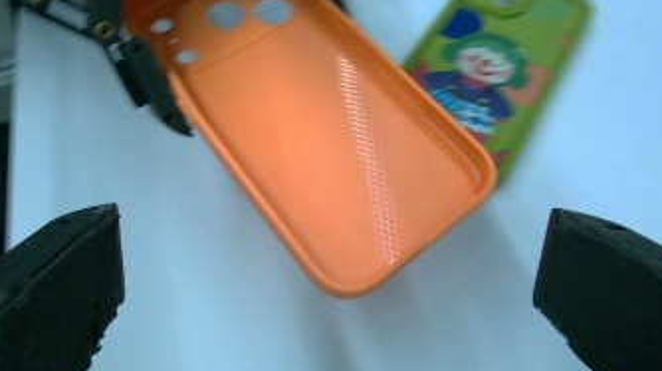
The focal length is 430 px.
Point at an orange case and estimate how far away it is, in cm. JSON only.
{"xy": [363, 171], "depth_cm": 15.4}
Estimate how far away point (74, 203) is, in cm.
22.2
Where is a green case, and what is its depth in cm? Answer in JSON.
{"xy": [488, 58], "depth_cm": 23.7}
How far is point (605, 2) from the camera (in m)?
0.267
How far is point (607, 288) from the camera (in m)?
0.073
